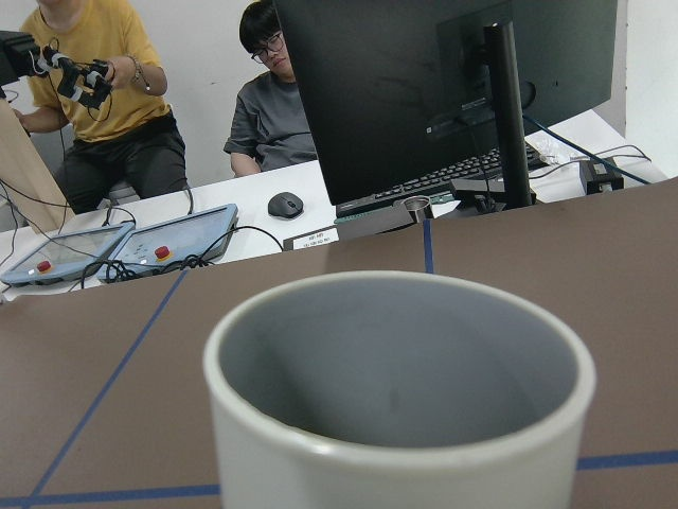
Prompt: Is the camera more than 0.3 m away from the point at 602,241? Yes or no?
Response: Yes

Prompt: Compare the depth of the point at 43,17 and the point at 243,360. Which is farther?
Response: The point at 43,17

Prompt: The point at 139,393 and the point at 568,20: which of them is farther from the lens?
Response: The point at 568,20

Prompt: Could you work out the distance between the point at 155,335 and the point at 139,393?
Response: 0.111 m

Prompt: How far is the point at 602,241 located from the point at 305,257?
Response: 0.394 m

Prompt: Please tell me the depth of the point at 305,257 as seen from the camera.
Response: 0.734 m

Prompt: Range to the point at 155,335?
Response: 0.667 m

